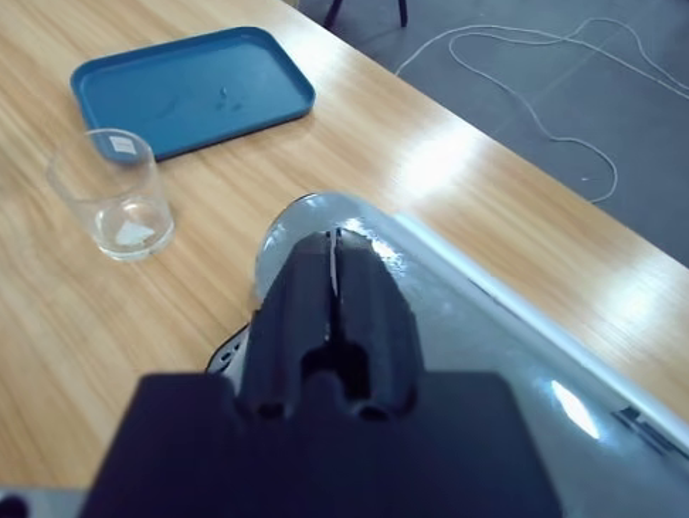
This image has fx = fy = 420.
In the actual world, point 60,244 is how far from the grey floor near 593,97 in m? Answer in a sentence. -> As the crow flies, point 60,244 to the grey floor near 593,97 is 2.2 m.
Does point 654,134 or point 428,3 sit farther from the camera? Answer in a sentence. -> Between point 654,134 and point 428,3, the object deeper in the scene is point 428,3.
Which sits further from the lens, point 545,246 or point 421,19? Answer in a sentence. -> Of the two, point 421,19 and point 545,246, the farther is point 421,19.
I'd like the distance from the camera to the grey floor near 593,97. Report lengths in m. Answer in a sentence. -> Relative to the camera, the grey floor near 593,97 sits at a depth of 1.9 m.
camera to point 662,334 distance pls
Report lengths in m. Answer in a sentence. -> Relative to the camera, point 662,334 sits at a depth of 0.4 m.
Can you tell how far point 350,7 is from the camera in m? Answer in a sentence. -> Along the camera's viewing axis, point 350,7 is 2.1 m out.
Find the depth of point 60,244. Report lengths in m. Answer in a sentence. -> Point 60,244 lies at roughly 0.3 m from the camera.
